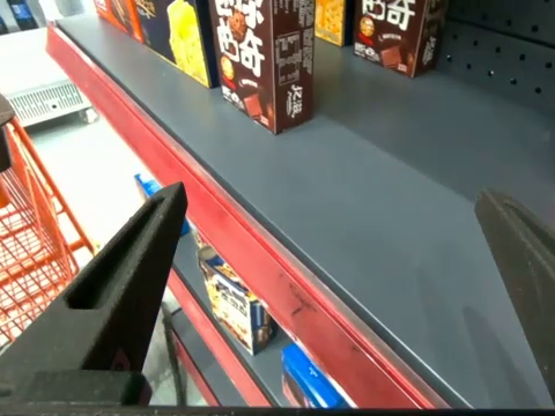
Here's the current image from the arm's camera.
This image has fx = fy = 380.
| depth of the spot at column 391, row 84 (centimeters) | 40.1 |
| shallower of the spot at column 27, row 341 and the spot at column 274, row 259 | spot at column 27, row 341 |
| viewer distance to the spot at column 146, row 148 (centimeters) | 38.4 |
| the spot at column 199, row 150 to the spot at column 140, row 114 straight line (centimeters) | 9.1 |
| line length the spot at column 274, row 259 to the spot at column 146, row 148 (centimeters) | 20.2 |
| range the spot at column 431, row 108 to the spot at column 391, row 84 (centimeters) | 5.8 |
